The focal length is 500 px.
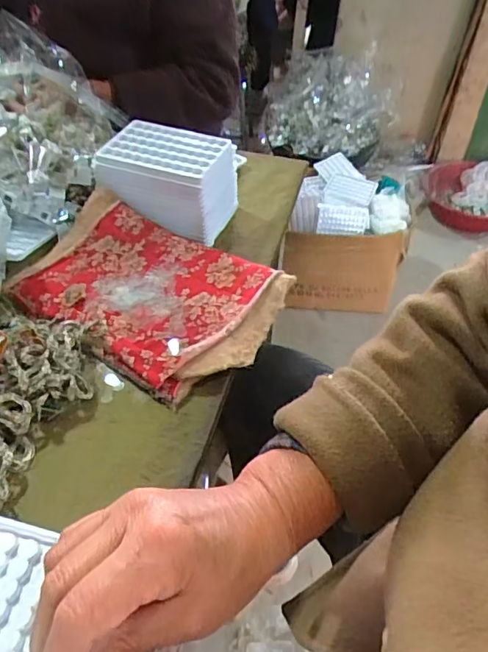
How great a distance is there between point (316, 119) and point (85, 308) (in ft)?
4.806

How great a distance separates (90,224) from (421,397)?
14.58 inches

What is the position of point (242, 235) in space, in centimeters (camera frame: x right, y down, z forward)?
(-0.1, -10.3, 56.9)

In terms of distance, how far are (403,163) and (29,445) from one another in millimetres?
1848

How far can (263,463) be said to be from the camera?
0.295 m

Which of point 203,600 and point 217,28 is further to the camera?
point 217,28

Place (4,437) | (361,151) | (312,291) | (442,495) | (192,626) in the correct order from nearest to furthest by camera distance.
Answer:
(192,626) < (442,495) < (4,437) < (312,291) < (361,151)

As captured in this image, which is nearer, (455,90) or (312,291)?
(312,291)

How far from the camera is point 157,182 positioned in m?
0.510

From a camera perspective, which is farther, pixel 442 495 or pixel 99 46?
pixel 99 46

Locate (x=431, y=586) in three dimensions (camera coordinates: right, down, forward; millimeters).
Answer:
(84, 116, 225)

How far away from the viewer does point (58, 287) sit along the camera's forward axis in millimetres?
473

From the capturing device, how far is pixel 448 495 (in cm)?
26.4

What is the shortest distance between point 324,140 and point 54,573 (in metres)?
1.705

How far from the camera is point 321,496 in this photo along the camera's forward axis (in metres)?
0.274

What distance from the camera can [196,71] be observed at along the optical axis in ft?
2.699

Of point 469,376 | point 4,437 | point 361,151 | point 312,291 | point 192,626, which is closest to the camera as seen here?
point 192,626

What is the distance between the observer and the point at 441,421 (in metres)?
0.292

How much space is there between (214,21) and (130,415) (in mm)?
675

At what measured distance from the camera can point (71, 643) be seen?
205 mm

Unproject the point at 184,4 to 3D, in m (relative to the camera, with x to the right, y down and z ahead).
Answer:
(-0.092, -0.491, 0.771)

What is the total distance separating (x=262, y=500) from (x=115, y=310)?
0.254 m

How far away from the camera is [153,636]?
231mm
